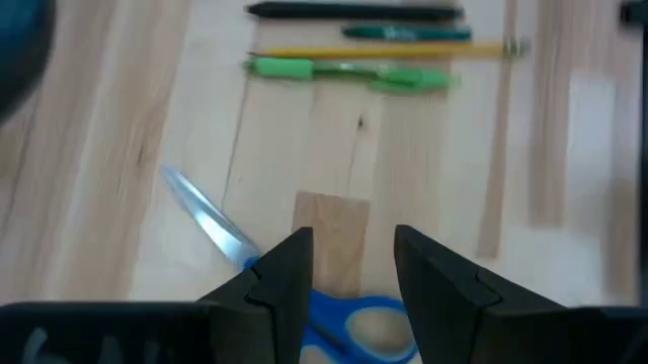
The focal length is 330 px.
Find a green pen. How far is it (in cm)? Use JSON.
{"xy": [392, 33], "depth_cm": 21.7}
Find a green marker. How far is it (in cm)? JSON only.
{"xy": [403, 80], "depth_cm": 21.2}
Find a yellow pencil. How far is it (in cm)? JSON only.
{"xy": [513, 49], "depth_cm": 22.8}
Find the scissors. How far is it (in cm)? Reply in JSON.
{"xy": [331, 311], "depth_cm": 19.2}
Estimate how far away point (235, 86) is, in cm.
20.8
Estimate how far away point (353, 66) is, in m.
0.215
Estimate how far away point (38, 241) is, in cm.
18.8
